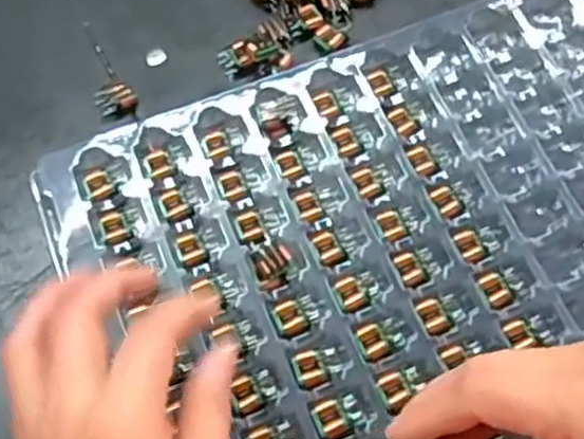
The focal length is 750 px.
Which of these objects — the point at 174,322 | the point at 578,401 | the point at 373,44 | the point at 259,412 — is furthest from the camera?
the point at 373,44

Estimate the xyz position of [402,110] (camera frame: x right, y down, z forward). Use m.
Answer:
(0.057, -0.056, 0.387)

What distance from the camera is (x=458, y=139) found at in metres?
0.38

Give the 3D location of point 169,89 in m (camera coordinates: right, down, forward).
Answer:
(-0.066, -0.070, 0.402)

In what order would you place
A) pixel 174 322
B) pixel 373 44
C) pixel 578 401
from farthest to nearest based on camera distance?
1. pixel 373 44
2. pixel 174 322
3. pixel 578 401

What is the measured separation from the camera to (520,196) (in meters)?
0.37

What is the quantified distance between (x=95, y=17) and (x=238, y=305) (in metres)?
0.19

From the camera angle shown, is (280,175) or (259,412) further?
(280,175)

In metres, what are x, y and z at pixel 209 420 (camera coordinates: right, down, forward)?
(-0.029, 0.069, 0.264)

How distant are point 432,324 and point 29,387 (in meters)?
0.18

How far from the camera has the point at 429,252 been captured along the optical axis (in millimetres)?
358

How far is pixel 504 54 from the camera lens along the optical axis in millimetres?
395

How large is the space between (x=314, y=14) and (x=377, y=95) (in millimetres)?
64

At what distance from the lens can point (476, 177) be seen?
37.0 cm

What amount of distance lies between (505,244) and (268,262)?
0.363 ft

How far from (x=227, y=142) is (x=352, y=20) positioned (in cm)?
10.3

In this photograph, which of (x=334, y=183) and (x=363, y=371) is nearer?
(x=363, y=371)

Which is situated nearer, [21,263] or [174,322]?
[174,322]

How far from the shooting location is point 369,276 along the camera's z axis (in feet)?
1.16

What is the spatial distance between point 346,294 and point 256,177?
0.07 meters

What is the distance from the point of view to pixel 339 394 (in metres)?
0.33

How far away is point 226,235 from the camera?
355 millimetres

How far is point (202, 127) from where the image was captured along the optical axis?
37.7cm
